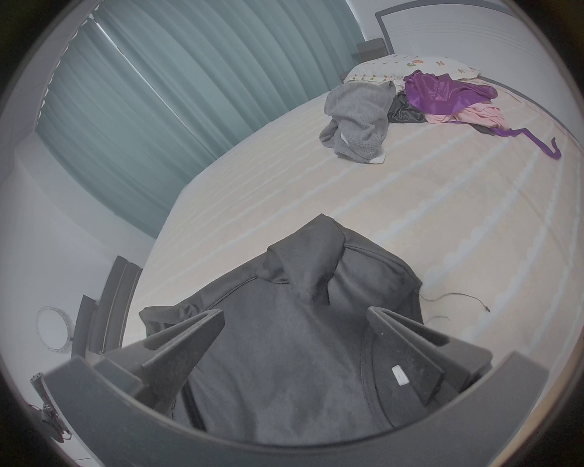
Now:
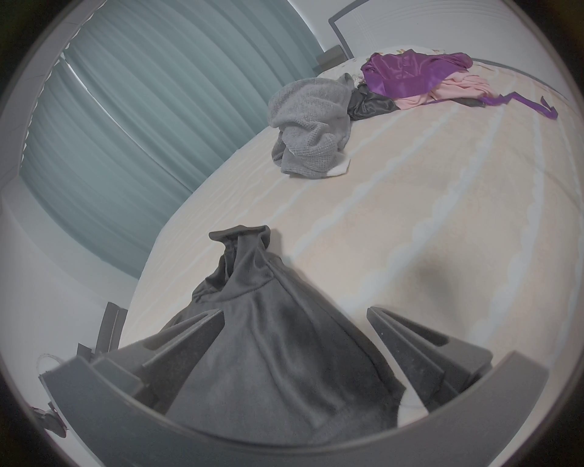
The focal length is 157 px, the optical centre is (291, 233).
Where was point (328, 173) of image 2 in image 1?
[371, 161]
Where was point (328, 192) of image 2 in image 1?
[369, 173]
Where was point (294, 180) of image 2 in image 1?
[342, 160]
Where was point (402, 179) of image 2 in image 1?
[418, 175]
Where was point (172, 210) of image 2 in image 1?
[192, 171]
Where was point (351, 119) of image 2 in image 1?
[389, 121]
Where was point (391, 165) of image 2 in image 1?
[413, 164]
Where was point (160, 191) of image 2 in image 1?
[183, 151]
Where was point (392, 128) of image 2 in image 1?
[418, 137]
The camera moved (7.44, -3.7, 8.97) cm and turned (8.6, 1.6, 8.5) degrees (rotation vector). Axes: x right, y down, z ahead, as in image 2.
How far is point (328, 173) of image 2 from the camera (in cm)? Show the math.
Match in image 1: (371, 161)
Lens distortion: too large to triangulate
Depth by eye ≈ 19.3 cm
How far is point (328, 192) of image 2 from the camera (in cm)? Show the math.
Match in image 1: (369, 173)
Lens distortion: too large to triangulate
Depth by eye ≈ 18.3 cm
